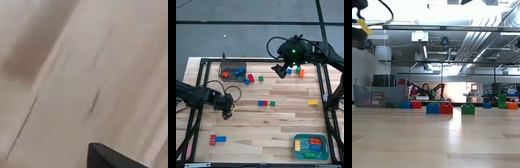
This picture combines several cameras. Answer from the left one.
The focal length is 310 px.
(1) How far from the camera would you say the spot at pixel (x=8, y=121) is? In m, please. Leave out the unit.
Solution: 0.166
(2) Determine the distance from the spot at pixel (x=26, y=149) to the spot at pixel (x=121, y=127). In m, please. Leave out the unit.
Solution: 0.059
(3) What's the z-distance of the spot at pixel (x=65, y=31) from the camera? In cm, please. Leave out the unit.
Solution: 17.6
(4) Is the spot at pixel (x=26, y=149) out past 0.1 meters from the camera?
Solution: Yes.
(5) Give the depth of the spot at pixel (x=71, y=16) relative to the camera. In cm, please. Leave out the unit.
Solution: 17.7
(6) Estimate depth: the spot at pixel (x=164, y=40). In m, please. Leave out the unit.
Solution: 0.201
